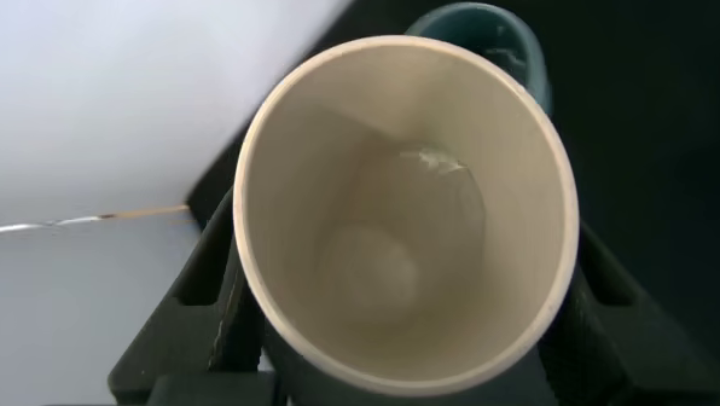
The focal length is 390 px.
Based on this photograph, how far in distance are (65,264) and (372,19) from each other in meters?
0.340

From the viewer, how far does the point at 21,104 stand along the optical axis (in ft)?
0.854

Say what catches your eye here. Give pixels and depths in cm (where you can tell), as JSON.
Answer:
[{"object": "green cup", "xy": [488, 30], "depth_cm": 19.5}, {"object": "cream cup", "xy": [404, 218]}]

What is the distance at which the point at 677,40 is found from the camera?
0.226 meters

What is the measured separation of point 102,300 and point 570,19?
42.8 cm

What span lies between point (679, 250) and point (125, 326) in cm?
42.3

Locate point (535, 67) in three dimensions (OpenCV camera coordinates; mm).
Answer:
(79, -61, 175)

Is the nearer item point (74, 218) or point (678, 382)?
point (678, 382)

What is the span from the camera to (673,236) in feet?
0.764

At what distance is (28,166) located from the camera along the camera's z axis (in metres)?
0.299

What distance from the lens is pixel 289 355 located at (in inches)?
15.60

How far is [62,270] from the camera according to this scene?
0.334 metres

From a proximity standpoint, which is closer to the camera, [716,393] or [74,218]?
[716,393]

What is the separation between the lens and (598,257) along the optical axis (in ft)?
0.286

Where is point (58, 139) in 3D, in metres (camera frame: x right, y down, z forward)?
(-0.233, -0.049, 0.295)

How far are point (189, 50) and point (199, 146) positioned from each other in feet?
0.388

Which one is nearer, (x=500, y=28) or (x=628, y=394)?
(x=628, y=394)

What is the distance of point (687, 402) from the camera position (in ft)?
0.208
